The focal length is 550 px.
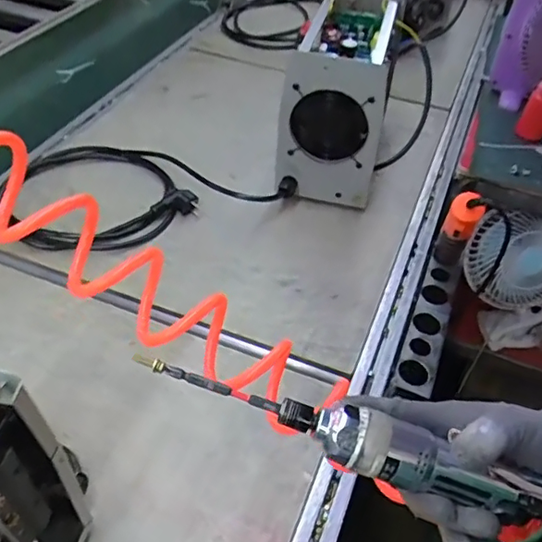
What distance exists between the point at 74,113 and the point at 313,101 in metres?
0.569

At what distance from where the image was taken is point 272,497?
55.9 centimetres

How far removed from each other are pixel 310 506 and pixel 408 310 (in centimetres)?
30.6

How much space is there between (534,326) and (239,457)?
31.03 inches

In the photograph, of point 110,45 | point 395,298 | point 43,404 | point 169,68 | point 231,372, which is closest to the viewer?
point 43,404

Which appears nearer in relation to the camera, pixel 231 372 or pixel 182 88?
pixel 231 372

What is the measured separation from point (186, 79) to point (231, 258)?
0.552 metres

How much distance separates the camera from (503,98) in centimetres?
106.1

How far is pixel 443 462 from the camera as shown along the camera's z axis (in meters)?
0.351

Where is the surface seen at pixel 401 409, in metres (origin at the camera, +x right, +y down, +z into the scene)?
(0.090, 0.095, 0.374)

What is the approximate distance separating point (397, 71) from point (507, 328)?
0.590 meters

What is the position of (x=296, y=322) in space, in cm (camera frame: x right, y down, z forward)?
(3.4, 6.8, 72.7)

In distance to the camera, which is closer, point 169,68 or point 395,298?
point 395,298

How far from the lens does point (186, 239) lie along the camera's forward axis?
809 millimetres

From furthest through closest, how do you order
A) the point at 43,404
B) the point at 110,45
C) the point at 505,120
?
the point at 110,45, the point at 505,120, the point at 43,404

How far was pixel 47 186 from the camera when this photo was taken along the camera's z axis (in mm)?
920

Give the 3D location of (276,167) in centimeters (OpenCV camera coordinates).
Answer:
(0.8, -16.7, 89.6)

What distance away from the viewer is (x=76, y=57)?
1.371 m

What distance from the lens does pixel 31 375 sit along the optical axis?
625 mm

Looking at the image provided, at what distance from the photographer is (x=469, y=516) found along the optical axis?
1.125 feet

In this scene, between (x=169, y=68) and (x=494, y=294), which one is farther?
(x=169, y=68)

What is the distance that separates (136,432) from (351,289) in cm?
34.0

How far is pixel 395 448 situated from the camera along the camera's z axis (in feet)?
1.142
